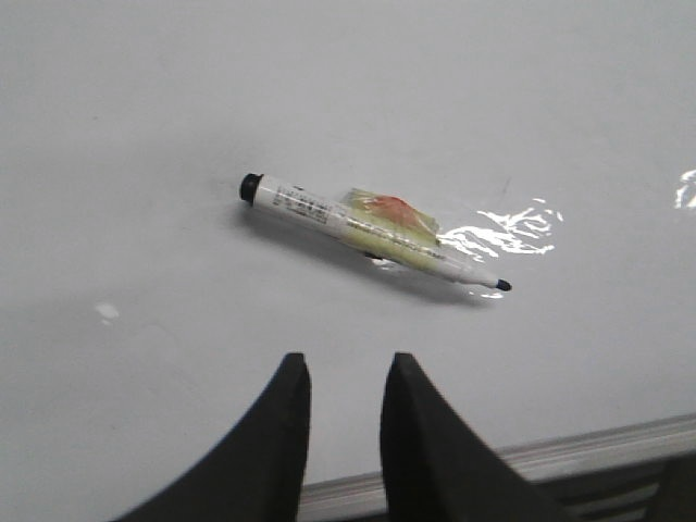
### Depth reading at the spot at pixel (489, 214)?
About 0.267 metres from the camera.

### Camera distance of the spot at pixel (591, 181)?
0.268 metres or so.

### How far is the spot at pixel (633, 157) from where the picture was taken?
0.268 metres, roughly.

